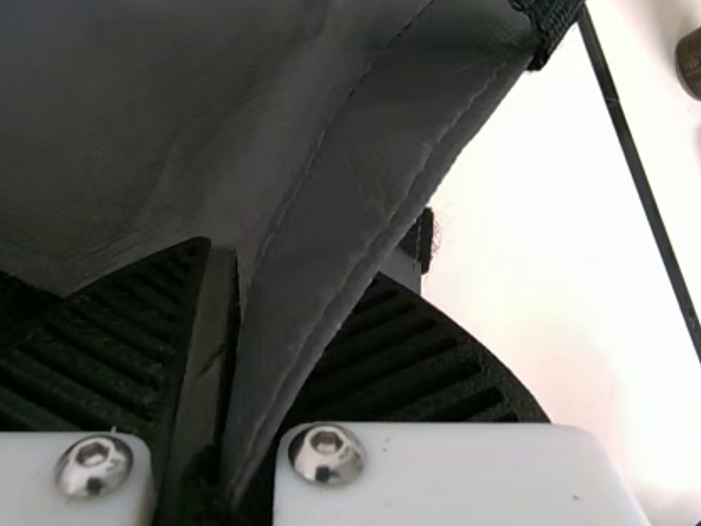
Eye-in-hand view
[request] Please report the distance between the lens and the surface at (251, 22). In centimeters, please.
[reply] 24.1cm
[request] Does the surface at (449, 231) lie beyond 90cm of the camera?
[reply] no
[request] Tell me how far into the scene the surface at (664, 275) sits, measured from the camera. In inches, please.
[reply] 20.3in
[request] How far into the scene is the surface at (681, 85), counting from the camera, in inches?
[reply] 22.3in
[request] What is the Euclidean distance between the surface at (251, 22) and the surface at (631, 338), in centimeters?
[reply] 36.8cm
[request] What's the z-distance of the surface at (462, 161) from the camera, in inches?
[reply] 16.4in
